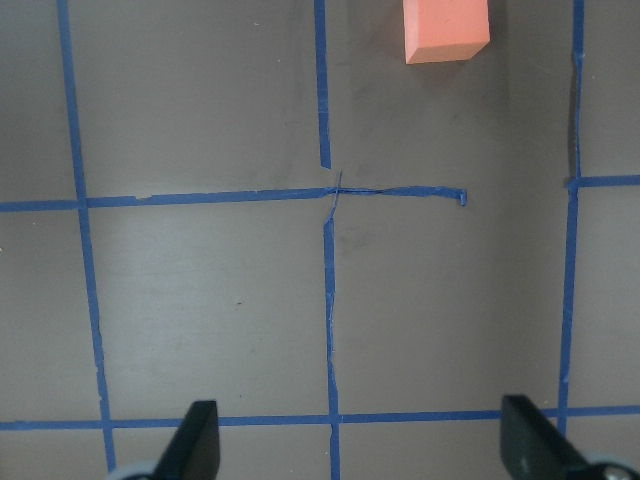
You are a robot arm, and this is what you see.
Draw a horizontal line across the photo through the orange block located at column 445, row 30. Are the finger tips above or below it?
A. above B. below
B

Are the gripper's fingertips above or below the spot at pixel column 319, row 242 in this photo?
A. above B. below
B

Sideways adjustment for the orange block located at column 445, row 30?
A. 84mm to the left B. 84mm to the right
B

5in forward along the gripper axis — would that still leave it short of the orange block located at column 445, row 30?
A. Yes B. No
A

